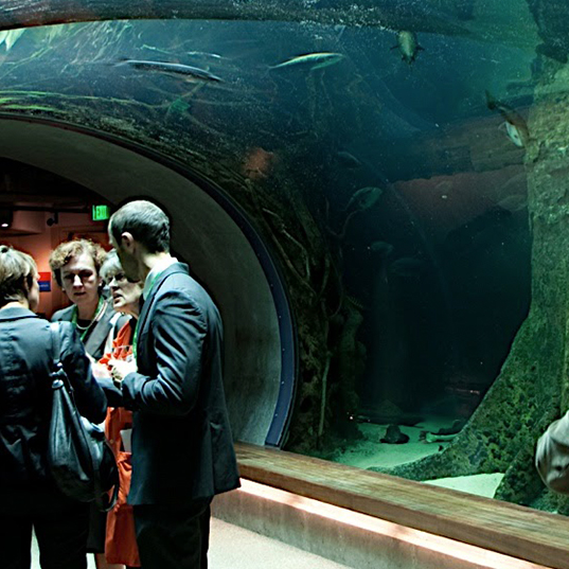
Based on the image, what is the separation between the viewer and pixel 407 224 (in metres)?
11.6

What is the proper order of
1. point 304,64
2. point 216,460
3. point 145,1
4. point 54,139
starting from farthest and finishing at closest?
point 54,139, point 304,64, point 145,1, point 216,460

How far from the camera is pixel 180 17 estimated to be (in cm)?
809

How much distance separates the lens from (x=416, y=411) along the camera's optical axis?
11.9 metres

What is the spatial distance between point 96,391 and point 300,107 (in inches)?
273

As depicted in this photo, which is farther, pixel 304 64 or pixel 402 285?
pixel 402 285

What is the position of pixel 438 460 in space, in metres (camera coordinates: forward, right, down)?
(11.44, 1.65, 1.89)

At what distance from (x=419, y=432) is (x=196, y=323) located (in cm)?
827

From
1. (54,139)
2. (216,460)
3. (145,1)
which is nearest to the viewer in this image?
(216,460)

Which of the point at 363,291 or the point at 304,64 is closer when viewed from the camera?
the point at 304,64

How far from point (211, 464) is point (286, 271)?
8341 mm

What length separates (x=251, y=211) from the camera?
1202cm

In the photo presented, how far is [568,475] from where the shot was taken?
2.35m

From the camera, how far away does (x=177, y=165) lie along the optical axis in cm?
1181

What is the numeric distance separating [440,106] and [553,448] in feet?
26.3

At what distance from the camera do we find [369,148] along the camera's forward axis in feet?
36.2

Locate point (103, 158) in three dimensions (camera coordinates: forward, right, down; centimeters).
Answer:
(1233, -213, -148)

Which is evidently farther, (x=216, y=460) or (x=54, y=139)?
(x=54, y=139)

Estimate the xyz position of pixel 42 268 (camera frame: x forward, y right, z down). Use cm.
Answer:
(1767, -407, -27)

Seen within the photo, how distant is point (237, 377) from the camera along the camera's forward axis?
42.1 feet

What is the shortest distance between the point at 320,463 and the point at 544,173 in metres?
3.39

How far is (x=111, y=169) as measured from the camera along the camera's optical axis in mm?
12637

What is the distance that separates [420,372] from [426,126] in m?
2.90
